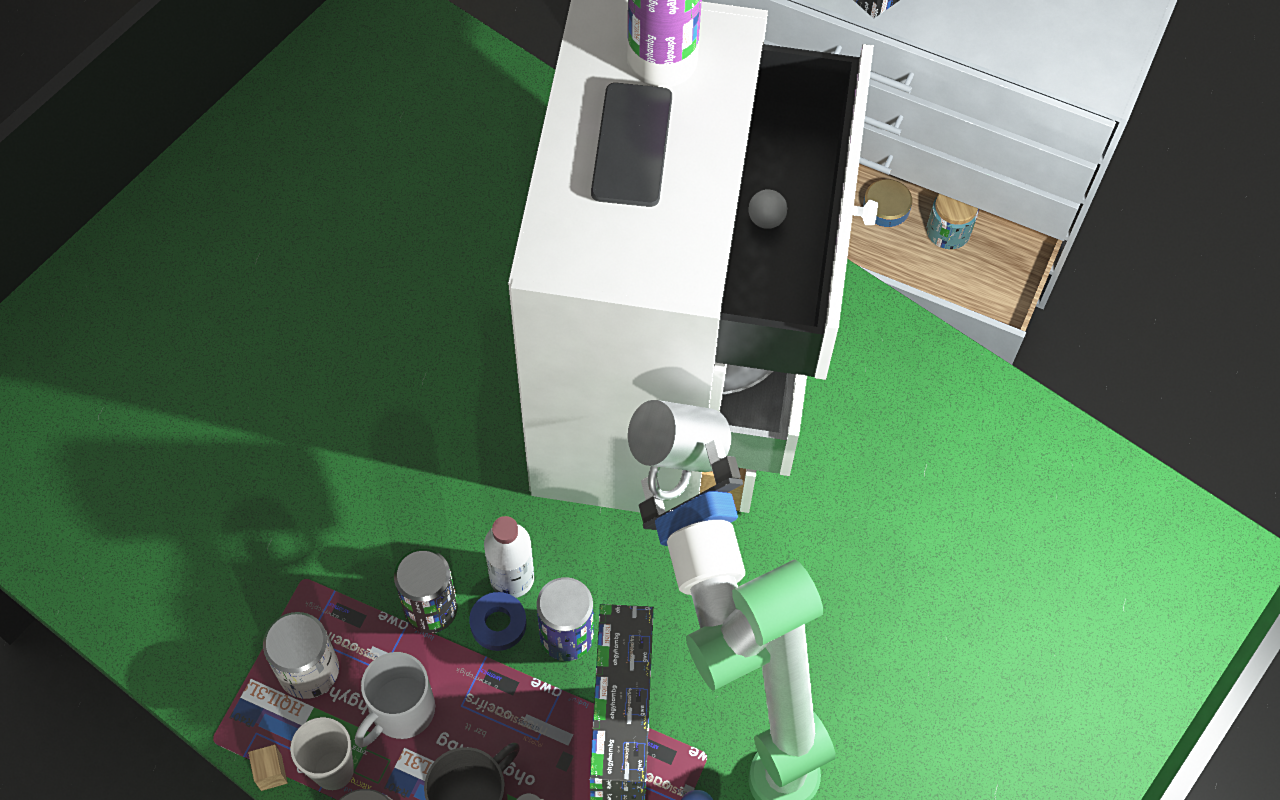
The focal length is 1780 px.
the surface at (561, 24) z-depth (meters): 3.53
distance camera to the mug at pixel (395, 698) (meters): 2.14
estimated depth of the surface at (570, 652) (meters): 2.14
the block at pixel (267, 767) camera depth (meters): 2.06
